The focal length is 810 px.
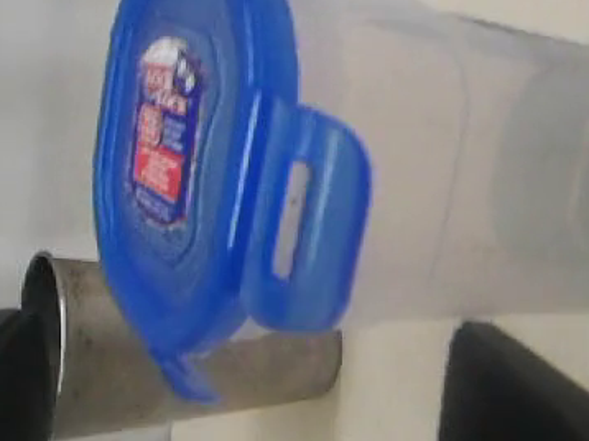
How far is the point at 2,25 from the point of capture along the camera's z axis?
498 millimetres

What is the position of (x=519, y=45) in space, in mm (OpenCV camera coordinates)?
(46, -36, 170)

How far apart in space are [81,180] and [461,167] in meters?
0.424

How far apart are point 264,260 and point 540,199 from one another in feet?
0.214

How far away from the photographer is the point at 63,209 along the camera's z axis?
1.759 ft

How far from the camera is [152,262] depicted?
160 mm

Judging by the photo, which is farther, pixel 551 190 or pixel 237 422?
pixel 237 422

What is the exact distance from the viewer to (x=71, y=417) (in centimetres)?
33.1

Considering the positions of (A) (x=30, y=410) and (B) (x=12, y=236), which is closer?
(A) (x=30, y=410)

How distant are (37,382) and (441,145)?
3.18 inches

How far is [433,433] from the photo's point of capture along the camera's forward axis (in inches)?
13.92

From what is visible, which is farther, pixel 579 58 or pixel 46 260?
pixel 46 260

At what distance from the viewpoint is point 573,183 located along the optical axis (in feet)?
0.558

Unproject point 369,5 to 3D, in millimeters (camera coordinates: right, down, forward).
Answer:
(14, -40, 150)

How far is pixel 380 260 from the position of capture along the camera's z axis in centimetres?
14.9

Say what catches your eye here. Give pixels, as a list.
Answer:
- clear container [517, 153]

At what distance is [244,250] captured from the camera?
0.432ft

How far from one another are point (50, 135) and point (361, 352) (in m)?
0.257
